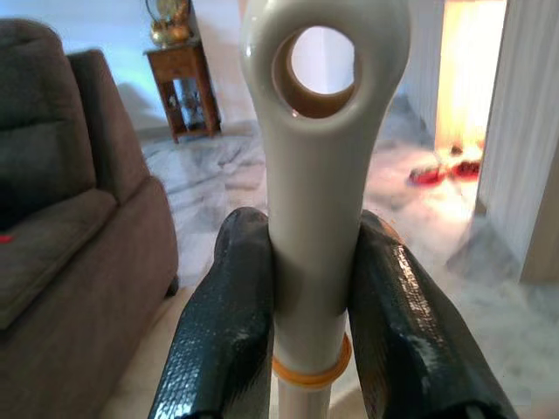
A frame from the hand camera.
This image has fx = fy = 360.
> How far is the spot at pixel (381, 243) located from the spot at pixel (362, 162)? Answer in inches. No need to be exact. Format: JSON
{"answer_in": 1}
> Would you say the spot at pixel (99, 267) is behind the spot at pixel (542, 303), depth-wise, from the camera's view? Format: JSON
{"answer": false}
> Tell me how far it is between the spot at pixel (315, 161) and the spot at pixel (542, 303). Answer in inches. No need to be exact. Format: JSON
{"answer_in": 47}
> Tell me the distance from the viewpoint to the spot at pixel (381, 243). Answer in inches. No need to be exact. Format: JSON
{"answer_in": 3}
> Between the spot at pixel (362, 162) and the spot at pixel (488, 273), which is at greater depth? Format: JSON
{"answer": "spot at pixel (488, 273)"}
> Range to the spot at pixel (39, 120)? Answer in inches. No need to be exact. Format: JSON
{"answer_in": 31}
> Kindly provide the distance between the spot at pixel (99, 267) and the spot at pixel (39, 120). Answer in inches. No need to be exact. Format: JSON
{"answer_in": 14}
